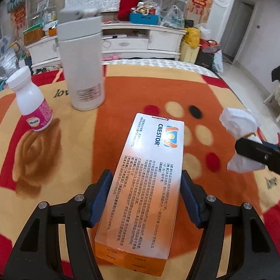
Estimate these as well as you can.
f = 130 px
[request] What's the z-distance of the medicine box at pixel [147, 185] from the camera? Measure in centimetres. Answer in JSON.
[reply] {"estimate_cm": 9.8}
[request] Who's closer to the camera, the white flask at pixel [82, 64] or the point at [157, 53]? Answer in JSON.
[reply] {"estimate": "white flask at pixel [82, 64]"}
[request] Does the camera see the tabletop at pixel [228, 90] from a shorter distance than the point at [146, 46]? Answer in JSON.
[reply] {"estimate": true}
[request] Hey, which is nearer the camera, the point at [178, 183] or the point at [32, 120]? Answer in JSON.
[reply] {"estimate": "point at [178, 183]"}
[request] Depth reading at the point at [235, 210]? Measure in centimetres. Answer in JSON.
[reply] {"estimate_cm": 5.9}
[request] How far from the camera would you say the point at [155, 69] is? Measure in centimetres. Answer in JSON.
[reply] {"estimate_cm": 30.5}
